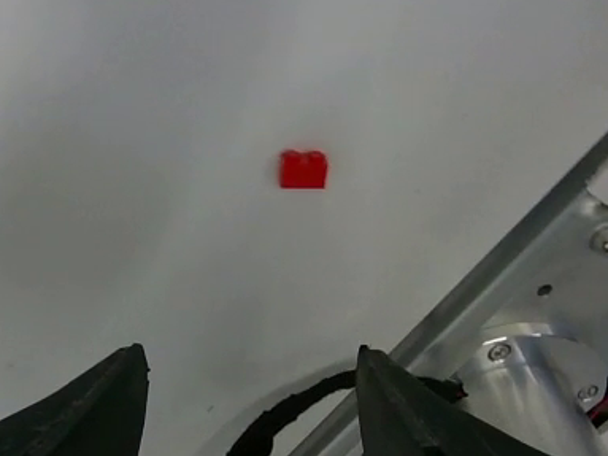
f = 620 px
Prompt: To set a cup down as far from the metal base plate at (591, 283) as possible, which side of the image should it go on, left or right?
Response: left

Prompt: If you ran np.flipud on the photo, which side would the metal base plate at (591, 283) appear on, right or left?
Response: right

